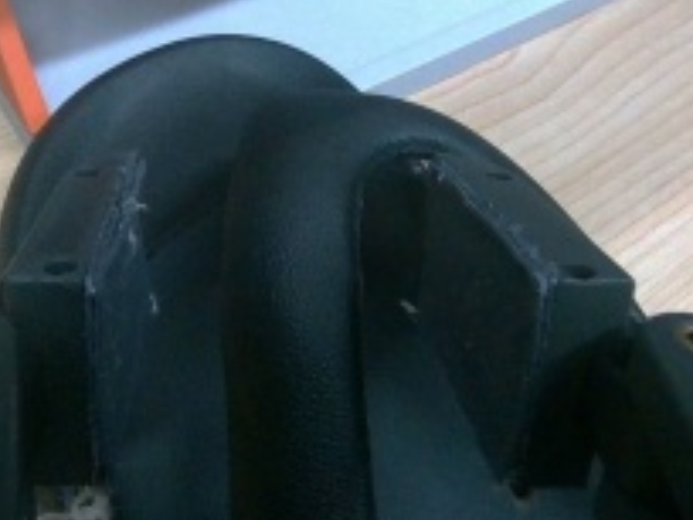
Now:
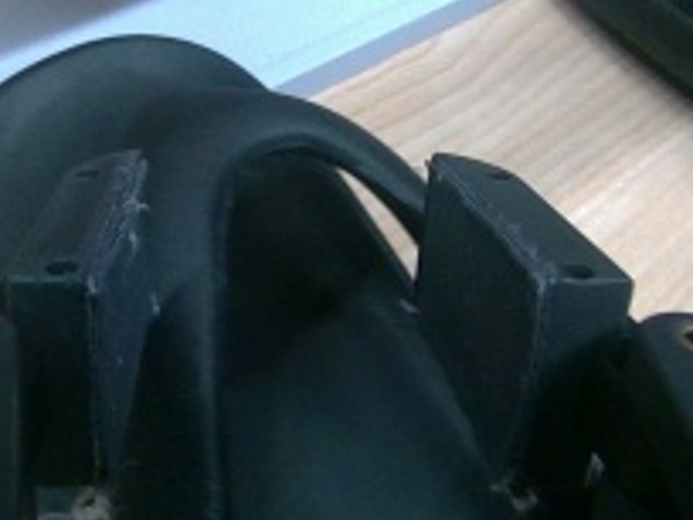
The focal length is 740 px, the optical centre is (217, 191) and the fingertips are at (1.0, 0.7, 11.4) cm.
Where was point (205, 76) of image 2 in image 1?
[299, 77]
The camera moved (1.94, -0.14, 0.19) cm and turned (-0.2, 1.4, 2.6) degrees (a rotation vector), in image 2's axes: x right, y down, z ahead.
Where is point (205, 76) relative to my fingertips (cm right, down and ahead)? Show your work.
In image 1: (299, 77)
Lens distortion: small
Corrected for the turn = (299, 77) rotated by (0.2, -1.4, -2.6) degrees = (275, 71)
Disparity in x = 275 - 205 = 70 px
Pixels from centre = 275 - 217 = 58 px
Depth = (focal length * move right - pixels from centre * move ahead) / disparity = (740 * 1.94 - 58 * 0.19) / 70 = (1435.6 - 11.02) / 70 = 1424.58 / 70 = 20.4 cm
Right of the camera = (x - centre x) * depth / focal length = (205 - 217) * 20.4 / 740 = -0.3 cm
Down from the camera = (y - centre y) * depth / focal length = (76 - 191) * 20.4 / 740 = -3.2 cm
Offset = (right, down, depth) - fingertips = (-0.3, -3.2, 20.4) - (1.0, 0.7, 11.4) = (-1.3, -3.9, 9.0) cm
Would closing now pinch that exact spot? no
